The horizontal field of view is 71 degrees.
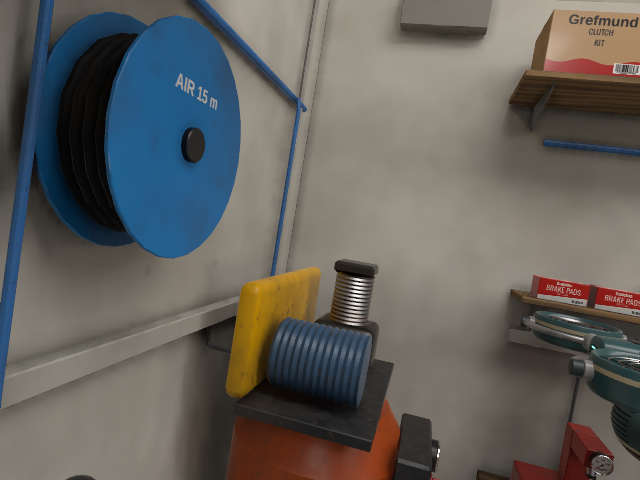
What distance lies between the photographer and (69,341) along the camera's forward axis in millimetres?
805

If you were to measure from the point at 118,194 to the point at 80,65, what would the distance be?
0.203 meters

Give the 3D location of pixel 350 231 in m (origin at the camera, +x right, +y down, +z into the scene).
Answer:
(0.131, -0.037, 1.922)

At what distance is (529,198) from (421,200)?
41.3 cm

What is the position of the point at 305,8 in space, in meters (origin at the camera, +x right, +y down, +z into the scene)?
(-0.054, -0.870, 1.681)

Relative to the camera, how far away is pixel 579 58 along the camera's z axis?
1428mm

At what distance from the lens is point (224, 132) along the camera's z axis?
882mm

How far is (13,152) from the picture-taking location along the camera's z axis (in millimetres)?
639

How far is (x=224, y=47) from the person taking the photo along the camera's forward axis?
1.157 m

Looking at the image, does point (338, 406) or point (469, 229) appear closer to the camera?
point (338, 406)

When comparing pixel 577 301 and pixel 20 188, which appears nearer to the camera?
pixel 20 188

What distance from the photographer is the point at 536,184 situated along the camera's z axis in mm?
1746

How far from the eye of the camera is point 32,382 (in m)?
0.697

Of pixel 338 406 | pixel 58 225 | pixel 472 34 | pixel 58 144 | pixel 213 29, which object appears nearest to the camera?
pixel 58 144

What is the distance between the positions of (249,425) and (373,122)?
4.169 ft

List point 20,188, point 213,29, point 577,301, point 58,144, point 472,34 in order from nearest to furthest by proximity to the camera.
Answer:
point 20,188, point 58,144, point 213,29, point 577,301, point 472,34

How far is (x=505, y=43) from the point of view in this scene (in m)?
1.770

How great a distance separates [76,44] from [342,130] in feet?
4.477

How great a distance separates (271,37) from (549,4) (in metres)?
1.118

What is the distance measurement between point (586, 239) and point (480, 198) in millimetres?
416

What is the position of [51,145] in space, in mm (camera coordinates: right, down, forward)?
(-385, -136, 642)

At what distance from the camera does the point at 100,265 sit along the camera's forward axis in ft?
2.787

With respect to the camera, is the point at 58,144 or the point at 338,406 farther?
the point at 338,406
